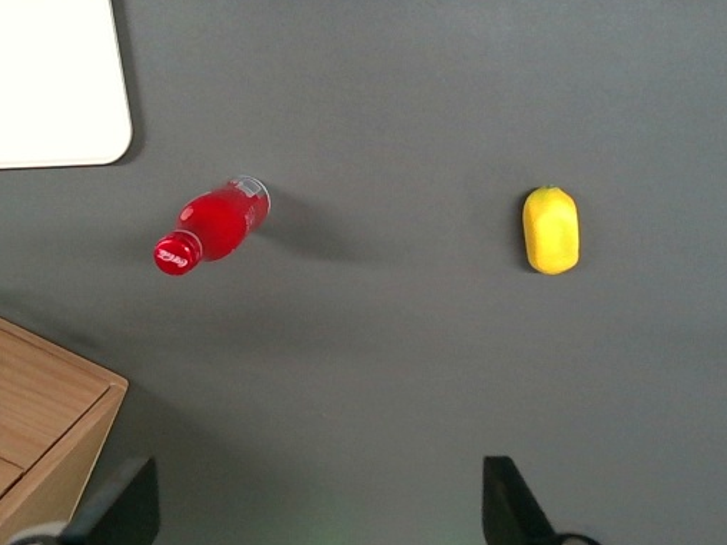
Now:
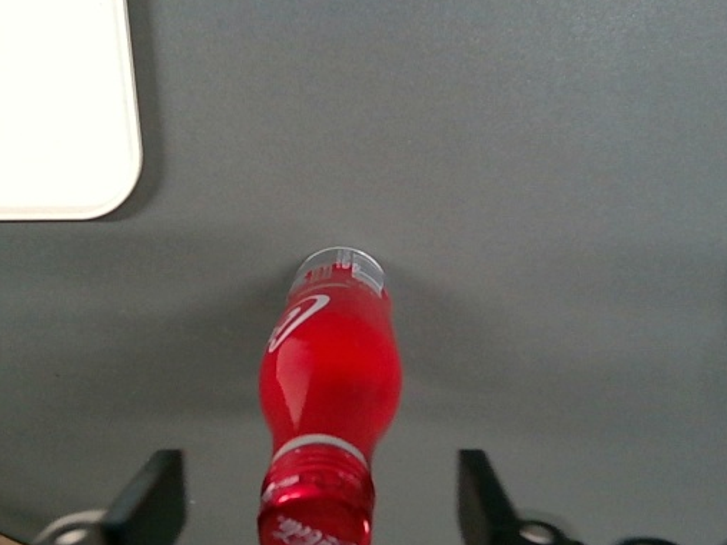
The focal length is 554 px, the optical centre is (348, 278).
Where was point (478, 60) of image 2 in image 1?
[305, 69]
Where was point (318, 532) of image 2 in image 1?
[173, 255]
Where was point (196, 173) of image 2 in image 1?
[161, 137]
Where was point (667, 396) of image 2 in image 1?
[442, 260]
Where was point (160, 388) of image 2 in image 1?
[151, 260]
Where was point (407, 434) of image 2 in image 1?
[291, 285]
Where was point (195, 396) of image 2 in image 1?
hidden
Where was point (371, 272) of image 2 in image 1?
[251, 186]
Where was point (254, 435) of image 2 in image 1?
[204, 288]
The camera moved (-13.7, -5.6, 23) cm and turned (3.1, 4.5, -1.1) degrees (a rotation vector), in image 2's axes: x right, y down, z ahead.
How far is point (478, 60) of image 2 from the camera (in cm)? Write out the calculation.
In image 1: (305, 69)
Lens distortion: small
With the camera's turn undone = (305, 69) rotated by (-3.1, -4.5, 1.1) degrees = (266, 100)
Shift in x = 266 - 478 = -212 px
Pixels from centre = 266 - 348 = -82 px
Depth = (focal length * move right - pixels from centre * move ahead) / shift = (554 * (-13.7) - (-82) * 23) / (-212) = (-7589.8 - (-1886)) / (-212) = -5703.8 / (-212) = 26.9 cm
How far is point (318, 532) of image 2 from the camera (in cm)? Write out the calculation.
In image 1: (173, 255)
Lens distortion: small
With the camera's turn undone = (173, 255) rotated by (-3.1, -4.5, 1.1) degrees = (124, 281)
Shift in y = 281 - 532 = -251 px
Pixels from centre = 281 - 278 = 3 px
Depth = (focal length * move down - pixels from centre * move ahead) / shift = (554 * (-5.6) - 3 * 23) / (-251) = (-3102.4 - 69) / (-251) = -3171.4 / (-251) = 12.6 cm
